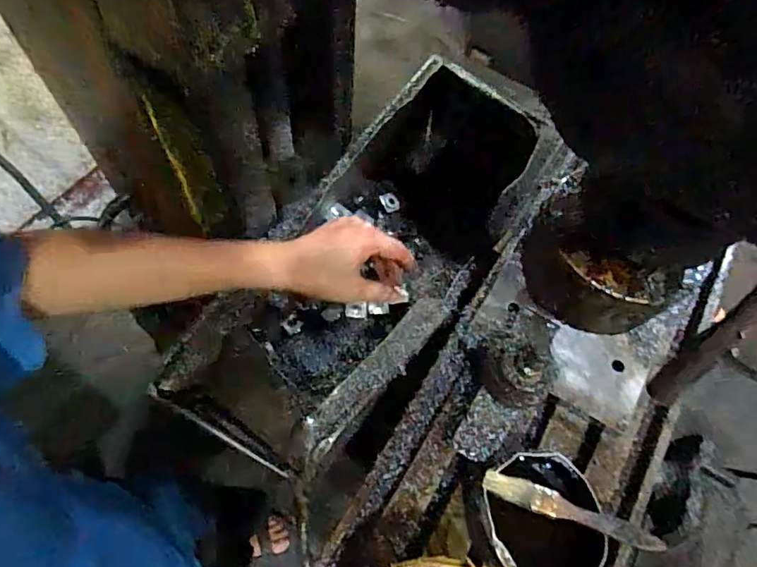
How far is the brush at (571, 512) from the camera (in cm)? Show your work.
Edges: (484, 478), (666, 550)
True span across the line of sight ~ 16.4 cm
Apparent span = sqrt((666 - 484)**2 + (550 - 478)**2) = 196 px
Focal length ~ 510 px
Depth = focal length * true span / apparent span = 510 * 16.4 / 196 = 42.7 cm
